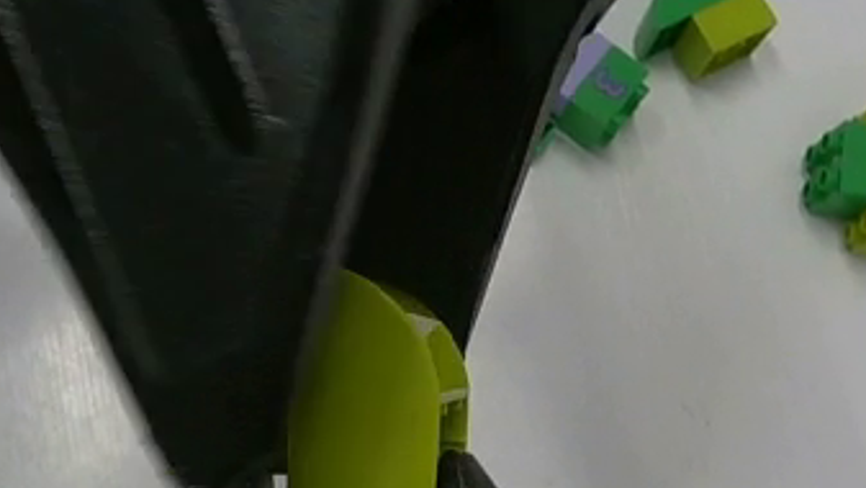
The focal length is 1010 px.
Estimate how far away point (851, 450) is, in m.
0.42
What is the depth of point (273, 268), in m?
0.11
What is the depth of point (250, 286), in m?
0.11
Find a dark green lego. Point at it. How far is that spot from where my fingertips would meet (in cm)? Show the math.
Where the fingertips would meet: at (353, 472), depth ≈ 14.9 cm
Dark green lego: at (846, 165), depth ≈ 41.1 cm
Ahead = object depth - fingertip depth = 41.1 - 14.9 = 26.2 cm
Right of the fingertips ≈ 19.2 cm
Down from the fingertips ≈ -9.3 cm
Total distance = √(ahead² + right² + down²) = √(26.2² + 19.2² + (-9.3)²) = 33.8 cm
